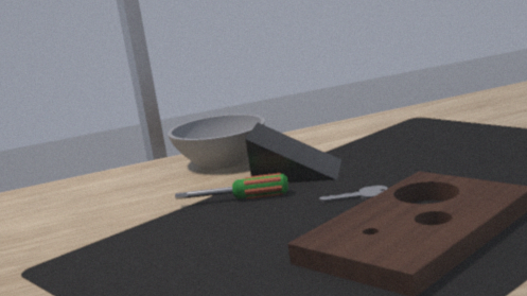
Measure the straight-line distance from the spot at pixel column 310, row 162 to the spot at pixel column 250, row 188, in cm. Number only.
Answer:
6.5
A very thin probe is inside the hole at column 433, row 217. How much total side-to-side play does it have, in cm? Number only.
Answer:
2.4
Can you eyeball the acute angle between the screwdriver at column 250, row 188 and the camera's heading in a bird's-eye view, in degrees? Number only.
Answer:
87
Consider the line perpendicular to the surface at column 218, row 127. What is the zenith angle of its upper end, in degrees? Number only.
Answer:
62
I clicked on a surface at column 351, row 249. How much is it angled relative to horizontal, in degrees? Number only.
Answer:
0
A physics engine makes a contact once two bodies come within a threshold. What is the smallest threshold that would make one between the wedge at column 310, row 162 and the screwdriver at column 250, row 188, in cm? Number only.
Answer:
1.8
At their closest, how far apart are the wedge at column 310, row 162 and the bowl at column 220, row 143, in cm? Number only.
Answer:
0.5
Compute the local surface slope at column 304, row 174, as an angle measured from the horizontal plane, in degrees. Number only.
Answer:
90
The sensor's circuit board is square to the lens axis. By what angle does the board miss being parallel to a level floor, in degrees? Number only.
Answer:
75
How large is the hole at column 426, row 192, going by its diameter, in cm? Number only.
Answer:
4.5
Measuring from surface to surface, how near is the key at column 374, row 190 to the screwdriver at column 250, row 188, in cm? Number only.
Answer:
3.3
